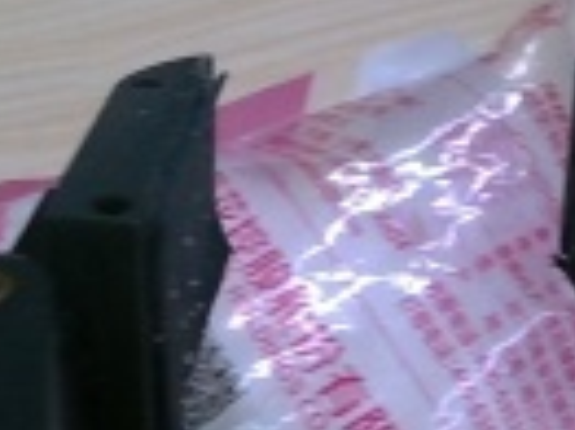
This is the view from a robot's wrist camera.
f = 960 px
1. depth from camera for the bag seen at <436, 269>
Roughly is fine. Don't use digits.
seventeen centimetres
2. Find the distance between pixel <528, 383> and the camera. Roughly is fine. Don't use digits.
sixteen centimetres
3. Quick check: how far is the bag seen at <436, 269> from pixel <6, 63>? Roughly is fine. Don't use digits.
fourteen centimetres
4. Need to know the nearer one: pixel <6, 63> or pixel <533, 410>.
pixel <533, 410>
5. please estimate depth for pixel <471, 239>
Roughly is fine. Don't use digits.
seventeen centimetres
